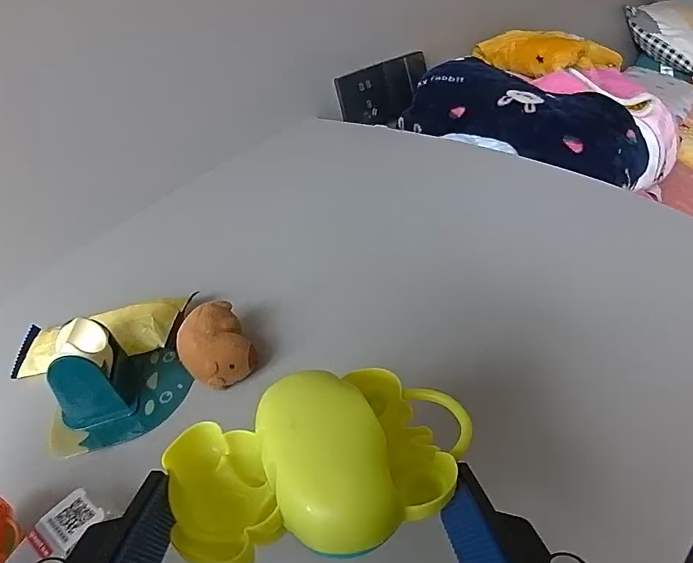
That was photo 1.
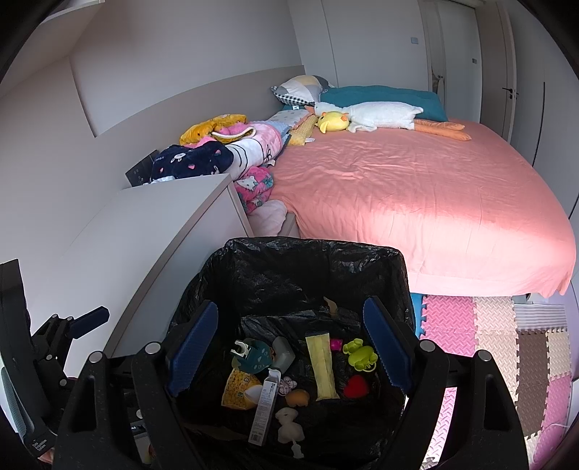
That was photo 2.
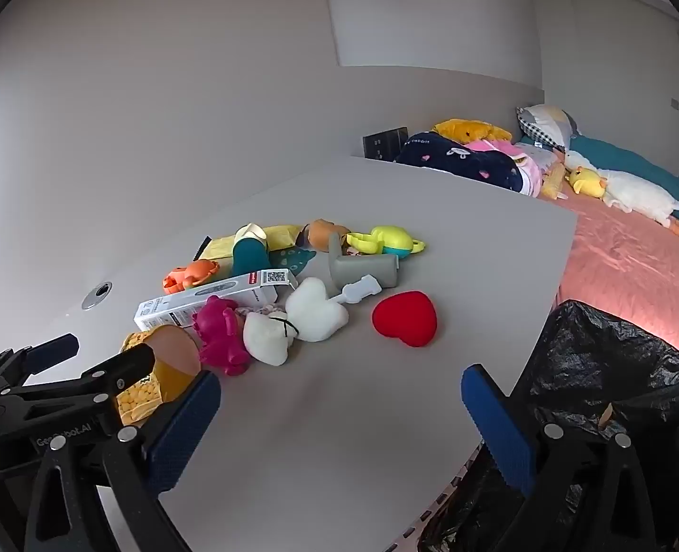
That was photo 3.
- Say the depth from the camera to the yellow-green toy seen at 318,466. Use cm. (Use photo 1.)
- 9.4 cm
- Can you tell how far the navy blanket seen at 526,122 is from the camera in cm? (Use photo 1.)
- 45.6 cm
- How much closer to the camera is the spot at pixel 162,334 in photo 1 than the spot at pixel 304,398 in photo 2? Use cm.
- 9.4 cm
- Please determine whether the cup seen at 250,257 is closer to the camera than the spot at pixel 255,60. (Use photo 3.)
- yes
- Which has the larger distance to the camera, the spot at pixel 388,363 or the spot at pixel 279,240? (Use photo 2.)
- the spot at pixel 279,240
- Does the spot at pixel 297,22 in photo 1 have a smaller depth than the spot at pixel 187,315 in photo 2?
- no
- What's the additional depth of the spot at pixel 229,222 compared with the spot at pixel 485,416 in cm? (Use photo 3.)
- 35.3 cm
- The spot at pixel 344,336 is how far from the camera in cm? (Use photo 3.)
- 22.0 cm
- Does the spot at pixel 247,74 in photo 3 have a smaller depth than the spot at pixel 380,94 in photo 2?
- yes
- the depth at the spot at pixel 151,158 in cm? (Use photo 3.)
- 35.7 cm
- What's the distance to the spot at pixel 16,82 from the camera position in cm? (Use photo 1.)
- 30.4 cm
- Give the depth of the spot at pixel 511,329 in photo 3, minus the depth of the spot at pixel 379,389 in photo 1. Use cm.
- 7.4 cm
